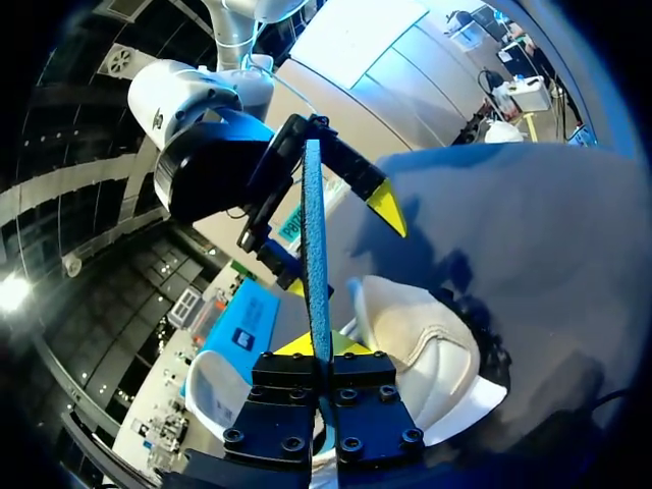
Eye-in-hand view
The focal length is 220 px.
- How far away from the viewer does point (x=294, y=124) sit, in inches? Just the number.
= 4.9
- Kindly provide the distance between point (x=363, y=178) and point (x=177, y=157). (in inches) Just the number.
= 4.4
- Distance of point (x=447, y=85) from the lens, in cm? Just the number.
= 150.7
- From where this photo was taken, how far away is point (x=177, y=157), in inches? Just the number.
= 3.5
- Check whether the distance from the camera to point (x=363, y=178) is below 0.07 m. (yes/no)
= No
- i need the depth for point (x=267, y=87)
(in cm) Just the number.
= 23.8
